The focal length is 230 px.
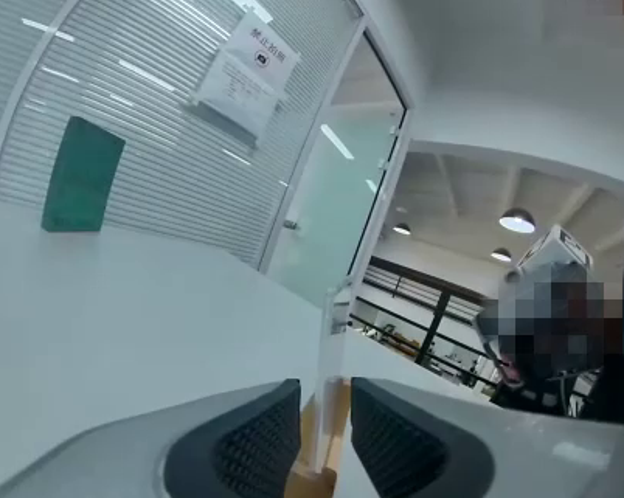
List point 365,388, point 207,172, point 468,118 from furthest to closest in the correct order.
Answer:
point 468,118 > point 207,172 > point 365,388

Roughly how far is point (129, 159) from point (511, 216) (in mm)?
3609

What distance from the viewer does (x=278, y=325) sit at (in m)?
0.401

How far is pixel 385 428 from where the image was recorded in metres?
0.070

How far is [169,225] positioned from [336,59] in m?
1.215

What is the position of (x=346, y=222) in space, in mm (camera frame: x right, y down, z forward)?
(288, -222, 1926)

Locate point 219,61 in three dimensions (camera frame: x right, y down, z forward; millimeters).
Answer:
(-358, -716, 744)

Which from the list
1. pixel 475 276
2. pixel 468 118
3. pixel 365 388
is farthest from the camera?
pixel 475 276

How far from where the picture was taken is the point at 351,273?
187.9cm

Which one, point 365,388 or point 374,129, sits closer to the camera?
point 365,388

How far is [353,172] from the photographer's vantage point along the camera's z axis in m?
1.922

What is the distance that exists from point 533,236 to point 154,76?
6.275 m

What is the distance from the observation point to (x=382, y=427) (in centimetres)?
7.1

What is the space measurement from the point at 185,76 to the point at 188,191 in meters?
0.424

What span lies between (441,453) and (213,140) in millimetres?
1025

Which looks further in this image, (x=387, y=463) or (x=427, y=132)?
(x=427, y=132)

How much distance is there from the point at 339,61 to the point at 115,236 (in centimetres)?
137.5

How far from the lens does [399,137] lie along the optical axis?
1.864m

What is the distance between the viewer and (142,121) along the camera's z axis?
652mm

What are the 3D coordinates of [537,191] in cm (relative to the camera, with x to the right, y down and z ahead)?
(396.8, -110.6, 308.1)

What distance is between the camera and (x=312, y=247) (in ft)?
6.537

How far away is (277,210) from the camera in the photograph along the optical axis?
45.49 inches
